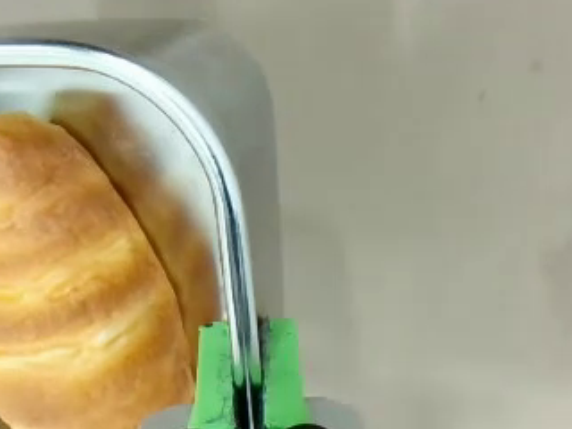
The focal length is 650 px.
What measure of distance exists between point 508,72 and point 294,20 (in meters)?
0.092

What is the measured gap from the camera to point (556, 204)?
0.887ft

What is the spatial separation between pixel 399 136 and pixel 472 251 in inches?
2.51

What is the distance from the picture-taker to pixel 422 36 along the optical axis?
0.255 meters

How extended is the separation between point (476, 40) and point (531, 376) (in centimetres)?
17.3

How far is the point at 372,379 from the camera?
1.129ft

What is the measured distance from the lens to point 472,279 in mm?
299

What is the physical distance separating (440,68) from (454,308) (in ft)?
0.386

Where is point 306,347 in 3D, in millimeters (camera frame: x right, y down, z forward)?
(11, 71, 346)

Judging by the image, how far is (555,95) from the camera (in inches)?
9.84

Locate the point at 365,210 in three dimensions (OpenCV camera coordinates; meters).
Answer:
(0.037, -0.002, 0.298)

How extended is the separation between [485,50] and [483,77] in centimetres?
1.1

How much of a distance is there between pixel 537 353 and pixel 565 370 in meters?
0.020

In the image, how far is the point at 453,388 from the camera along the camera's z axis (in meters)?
0.332

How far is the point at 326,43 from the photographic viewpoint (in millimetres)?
267

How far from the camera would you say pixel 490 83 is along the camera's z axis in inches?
10.06

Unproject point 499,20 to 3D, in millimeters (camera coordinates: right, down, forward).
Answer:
(86, -77, 243)

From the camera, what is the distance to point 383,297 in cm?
31.8
